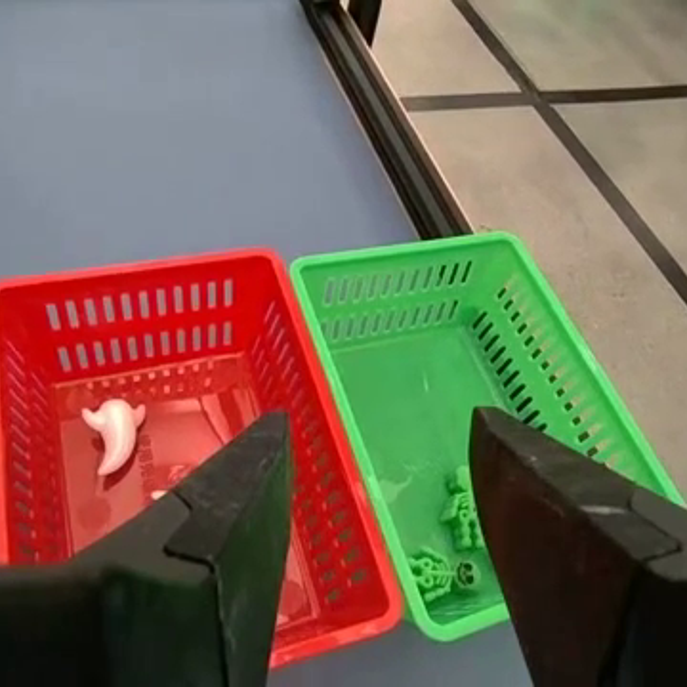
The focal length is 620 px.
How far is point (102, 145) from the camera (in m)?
0.365
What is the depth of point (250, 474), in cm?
8.0
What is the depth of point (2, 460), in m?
0.192
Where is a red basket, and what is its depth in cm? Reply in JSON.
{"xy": [168, 439], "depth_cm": 26.4}
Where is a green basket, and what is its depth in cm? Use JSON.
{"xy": [476, 363], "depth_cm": 31.1}
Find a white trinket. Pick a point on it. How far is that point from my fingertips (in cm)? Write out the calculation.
Where the fingertips would meet: at (377, 449), depth ≈ 10.9 cm
White trinket: at (107, 430), depth ≈ 25.0 cm
Forward = object depth - fingertip depth = 25.0 - 10.9 = 14.1 cm
Right of the fingertips ≈ -9.4 cm
Down from the fingertips ≈ 1.6 cm
Distance = √(forward² + right² + down²) = √(14.1² + (-9.4)² + 1.6²) = 17.0 cm
